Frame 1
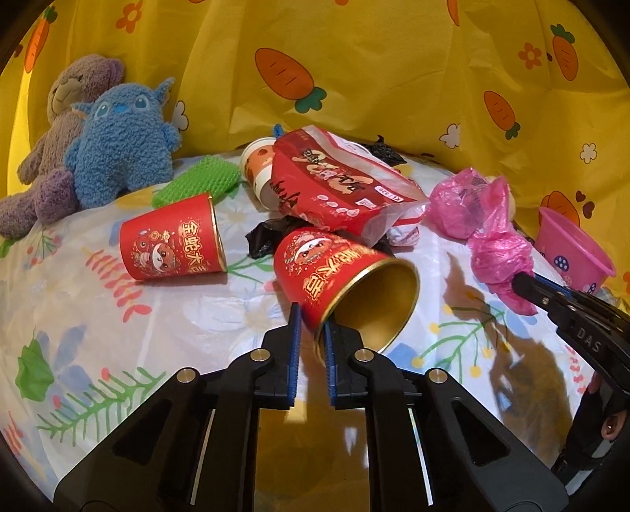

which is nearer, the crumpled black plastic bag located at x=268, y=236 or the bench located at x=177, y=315 bench
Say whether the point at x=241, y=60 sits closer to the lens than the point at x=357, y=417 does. No.
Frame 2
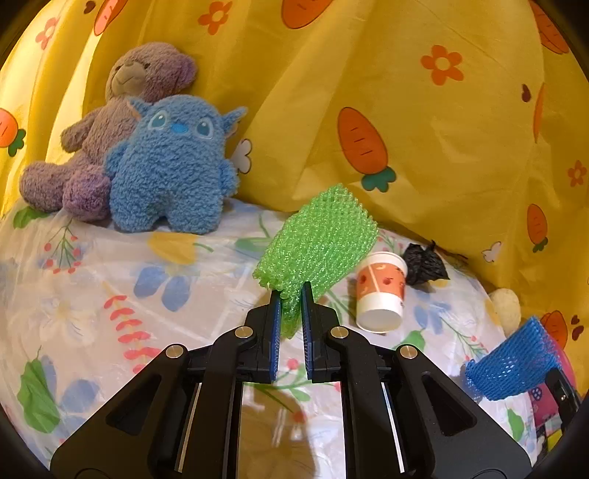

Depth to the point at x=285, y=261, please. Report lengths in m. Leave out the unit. 0.128
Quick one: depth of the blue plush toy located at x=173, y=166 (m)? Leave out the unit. 0.239
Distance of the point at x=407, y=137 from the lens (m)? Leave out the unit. 0.330
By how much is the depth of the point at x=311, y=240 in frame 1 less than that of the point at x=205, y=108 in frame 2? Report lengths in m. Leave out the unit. 0.112
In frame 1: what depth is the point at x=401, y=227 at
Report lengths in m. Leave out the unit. 0.227
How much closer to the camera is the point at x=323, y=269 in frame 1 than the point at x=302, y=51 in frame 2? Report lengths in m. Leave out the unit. 0.092
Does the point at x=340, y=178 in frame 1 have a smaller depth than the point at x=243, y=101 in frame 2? Yes.
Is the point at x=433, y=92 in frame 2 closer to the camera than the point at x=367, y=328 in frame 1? No.
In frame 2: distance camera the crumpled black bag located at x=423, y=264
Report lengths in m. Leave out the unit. 0.319
